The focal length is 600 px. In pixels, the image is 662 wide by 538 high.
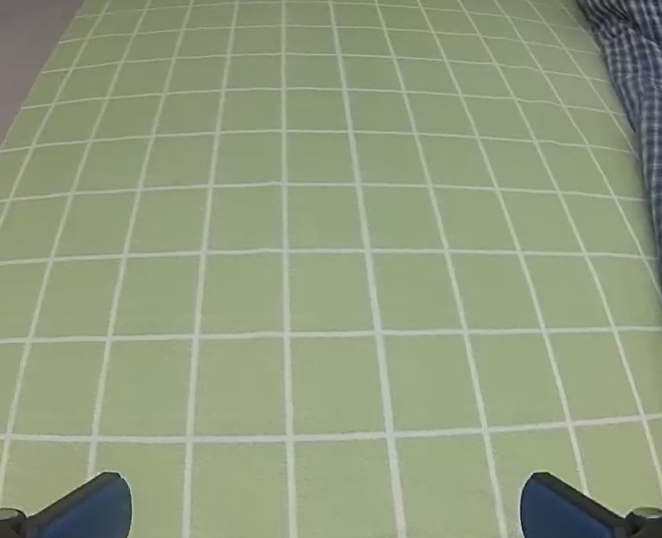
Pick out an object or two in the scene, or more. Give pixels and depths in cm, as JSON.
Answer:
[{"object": "bare mat", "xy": [287, 238], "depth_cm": 28.2}]

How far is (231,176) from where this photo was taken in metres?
0.310

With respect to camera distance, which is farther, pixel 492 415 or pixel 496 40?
pixel 496 40

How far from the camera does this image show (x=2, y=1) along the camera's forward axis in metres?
0.482

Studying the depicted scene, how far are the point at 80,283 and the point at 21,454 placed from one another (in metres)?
0.086

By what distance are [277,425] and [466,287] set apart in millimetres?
110

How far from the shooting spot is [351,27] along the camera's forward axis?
0.431 m

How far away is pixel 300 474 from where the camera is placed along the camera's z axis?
0.678ft

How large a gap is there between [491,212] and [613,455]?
0.141 meters

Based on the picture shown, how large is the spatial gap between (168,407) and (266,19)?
1.082 feet

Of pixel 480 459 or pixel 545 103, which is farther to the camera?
pixel 545 103

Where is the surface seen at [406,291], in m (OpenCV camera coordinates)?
(0.034, 0.010, 0.265)

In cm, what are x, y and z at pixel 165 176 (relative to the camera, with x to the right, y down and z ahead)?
(-8.8, -5.1, 30.8)

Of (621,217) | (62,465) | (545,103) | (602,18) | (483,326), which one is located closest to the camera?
(62,465)

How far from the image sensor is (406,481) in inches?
8.15

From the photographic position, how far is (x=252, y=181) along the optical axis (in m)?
0.307

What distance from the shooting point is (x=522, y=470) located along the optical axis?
0.694 ft

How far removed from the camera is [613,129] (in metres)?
0.372
